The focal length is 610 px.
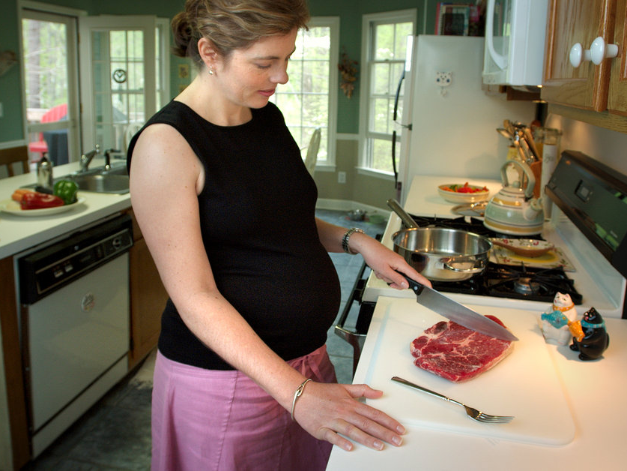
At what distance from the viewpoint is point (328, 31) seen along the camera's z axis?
6274 mm

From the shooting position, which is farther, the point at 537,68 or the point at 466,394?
the point at 537,68

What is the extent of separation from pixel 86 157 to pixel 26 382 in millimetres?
1550

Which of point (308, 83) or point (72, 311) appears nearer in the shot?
point (72, 311)

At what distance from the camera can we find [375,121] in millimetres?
6219

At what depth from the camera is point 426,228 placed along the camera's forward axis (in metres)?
1.81

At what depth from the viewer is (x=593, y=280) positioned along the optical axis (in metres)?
1.67

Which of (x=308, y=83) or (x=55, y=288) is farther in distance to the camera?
(x=308, y=83)

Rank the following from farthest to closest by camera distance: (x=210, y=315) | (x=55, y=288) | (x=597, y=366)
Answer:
(x=55, y=288) → (x=597, y=366) → (x=210, y=315)

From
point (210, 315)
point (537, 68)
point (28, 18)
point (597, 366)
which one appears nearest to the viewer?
point (210, 315)

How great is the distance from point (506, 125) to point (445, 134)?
1.78 ft

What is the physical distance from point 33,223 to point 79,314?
38 cm

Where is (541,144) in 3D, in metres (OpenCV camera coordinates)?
(1.04, -0.42, 2.80)

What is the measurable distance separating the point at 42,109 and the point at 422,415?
668 centimetres

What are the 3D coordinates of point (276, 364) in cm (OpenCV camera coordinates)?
(-6, 21, 98)

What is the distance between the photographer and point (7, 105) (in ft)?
17.9

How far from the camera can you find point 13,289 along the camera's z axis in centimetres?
200

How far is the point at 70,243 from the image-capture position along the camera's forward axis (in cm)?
226

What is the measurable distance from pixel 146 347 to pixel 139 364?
11 centimetres

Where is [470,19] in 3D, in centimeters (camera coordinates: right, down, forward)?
(92, -127, 361)

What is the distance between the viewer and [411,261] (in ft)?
5.07

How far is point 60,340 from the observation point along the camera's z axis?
223 cm

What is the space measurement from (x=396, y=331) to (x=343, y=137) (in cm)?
528
